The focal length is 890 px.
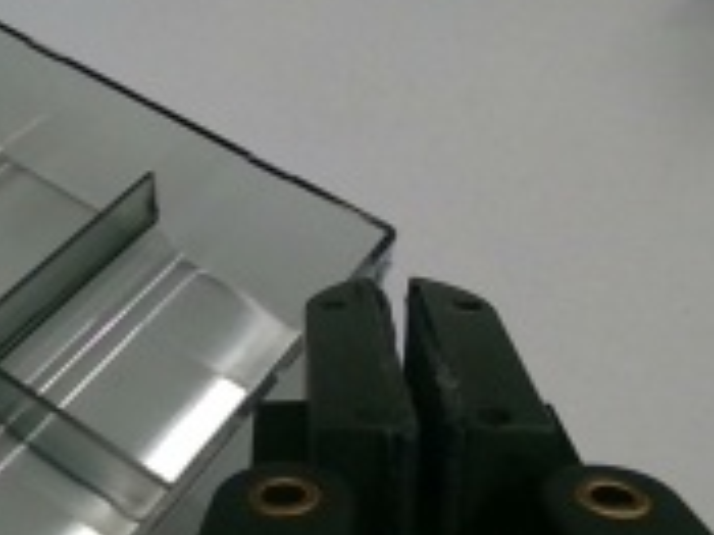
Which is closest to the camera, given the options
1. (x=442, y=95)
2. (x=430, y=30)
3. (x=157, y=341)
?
(x=157, y=341)

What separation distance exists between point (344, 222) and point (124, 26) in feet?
0.477

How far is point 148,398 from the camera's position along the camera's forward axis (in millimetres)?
196

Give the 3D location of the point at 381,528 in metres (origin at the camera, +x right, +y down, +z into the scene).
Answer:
(0.002, 0.023, 0.078)

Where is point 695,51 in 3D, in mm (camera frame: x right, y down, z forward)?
(118, -75, 317)

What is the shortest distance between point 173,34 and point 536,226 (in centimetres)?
13.1

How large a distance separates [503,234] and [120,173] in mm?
105

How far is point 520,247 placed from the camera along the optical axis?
0.805 feet

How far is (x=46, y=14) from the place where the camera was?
0.283 m

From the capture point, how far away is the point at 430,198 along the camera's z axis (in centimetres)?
25.3

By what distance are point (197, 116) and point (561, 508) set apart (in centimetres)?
21.2

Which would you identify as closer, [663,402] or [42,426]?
[42,426]

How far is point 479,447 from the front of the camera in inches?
2.99

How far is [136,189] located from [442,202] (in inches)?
3.58

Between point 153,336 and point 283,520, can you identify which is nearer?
point 283,520

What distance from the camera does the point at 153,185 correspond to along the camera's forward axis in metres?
0.204

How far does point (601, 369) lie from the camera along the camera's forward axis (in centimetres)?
22.3

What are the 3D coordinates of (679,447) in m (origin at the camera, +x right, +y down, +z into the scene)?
(0.076, 0.043, 0.211)

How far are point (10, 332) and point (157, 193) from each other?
0.047 metres

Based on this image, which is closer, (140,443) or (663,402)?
(140,443)

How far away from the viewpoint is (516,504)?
77mm

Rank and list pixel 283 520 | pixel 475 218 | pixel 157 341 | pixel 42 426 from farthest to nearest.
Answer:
pixel 475 218
pixel 157 341
pixel 42 426
pixel 283 520

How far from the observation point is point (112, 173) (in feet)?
0.698
